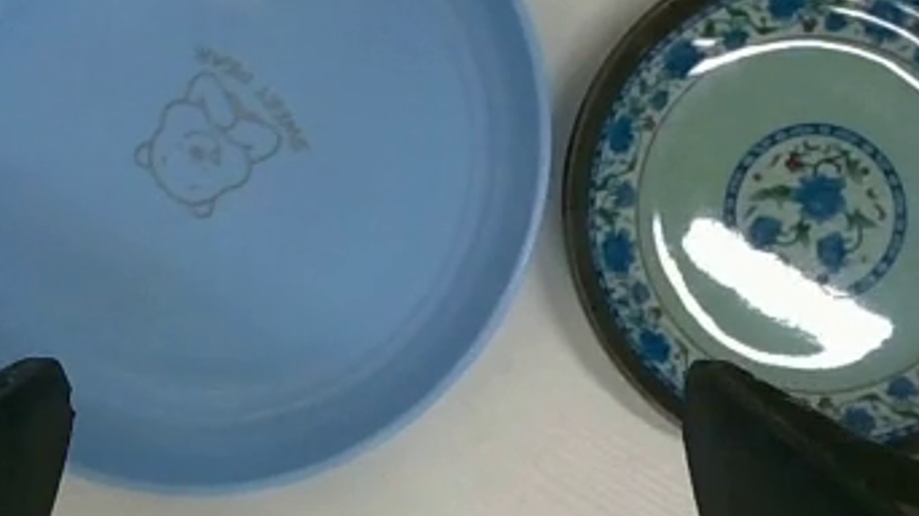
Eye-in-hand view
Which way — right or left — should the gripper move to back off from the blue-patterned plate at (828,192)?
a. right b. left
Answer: b.
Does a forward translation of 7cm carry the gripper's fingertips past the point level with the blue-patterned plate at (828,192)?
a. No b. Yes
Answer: a.
